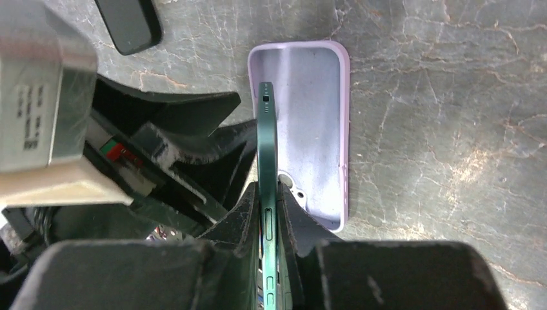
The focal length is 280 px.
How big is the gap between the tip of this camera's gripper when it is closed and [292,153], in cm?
9.2

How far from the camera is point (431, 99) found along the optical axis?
158mm

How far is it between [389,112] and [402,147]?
0.083ft

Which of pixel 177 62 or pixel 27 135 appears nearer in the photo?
pixel 27 135

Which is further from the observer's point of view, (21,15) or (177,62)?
(177,62)

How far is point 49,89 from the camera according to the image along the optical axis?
7.8cm

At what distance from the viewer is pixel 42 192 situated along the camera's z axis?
93 mm

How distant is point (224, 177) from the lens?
0.184 metres

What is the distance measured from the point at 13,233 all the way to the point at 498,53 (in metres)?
0.246

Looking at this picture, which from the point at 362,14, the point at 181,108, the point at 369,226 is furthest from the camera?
the point at 369,226

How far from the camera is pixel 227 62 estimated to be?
234 millimetres

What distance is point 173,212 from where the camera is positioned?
141 millimetres

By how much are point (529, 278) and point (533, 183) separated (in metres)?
0.067

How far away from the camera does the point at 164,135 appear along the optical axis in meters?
0.123

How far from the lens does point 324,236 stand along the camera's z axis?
80mm

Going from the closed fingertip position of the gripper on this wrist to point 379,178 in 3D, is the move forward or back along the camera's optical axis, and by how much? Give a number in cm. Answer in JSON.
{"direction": "forward", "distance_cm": 5.0}

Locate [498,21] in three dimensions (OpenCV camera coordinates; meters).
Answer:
(0.105, -0.062, 0.127)

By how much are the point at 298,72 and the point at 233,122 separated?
89 millimetres

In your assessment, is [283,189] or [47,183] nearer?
[47,183]

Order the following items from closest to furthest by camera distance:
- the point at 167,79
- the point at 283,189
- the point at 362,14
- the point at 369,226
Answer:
1. the point at 283,189
2. the point at 362,14
3. the point at 369,226
4. the point at 167,79

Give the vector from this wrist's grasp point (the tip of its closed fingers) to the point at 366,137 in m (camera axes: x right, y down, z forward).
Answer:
(0.067, -0.030, 0.042)

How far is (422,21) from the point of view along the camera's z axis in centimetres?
14.4

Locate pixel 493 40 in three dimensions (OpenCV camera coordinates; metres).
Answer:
(0.105, -0.055, 0.131)

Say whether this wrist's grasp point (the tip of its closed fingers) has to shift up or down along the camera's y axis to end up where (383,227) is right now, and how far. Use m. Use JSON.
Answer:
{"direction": "down", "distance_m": 0.039}

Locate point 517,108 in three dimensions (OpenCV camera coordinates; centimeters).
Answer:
(12.2, -2.3, 13.7)

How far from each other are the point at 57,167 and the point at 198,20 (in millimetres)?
182

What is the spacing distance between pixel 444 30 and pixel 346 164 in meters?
0.104
